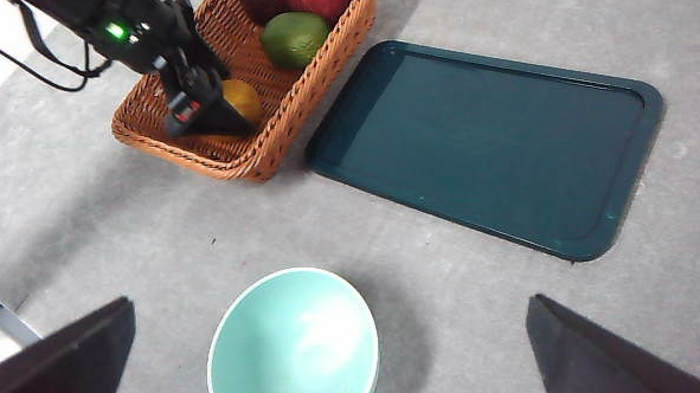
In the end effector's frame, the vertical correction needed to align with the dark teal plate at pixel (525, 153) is 6.0 cm down.
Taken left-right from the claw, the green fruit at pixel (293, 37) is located 3.6 cm left.
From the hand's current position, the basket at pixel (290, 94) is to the left.
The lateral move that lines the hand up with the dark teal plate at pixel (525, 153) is 15.5 cm right.
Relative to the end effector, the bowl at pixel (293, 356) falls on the left.
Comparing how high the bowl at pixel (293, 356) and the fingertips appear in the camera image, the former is lower.
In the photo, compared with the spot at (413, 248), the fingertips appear lower.
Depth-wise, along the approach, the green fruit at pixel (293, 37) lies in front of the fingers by 42.5 cm.
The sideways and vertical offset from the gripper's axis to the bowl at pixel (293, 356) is 2.9 cm left and 19.7 cm down.
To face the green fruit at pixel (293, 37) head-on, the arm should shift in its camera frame up.
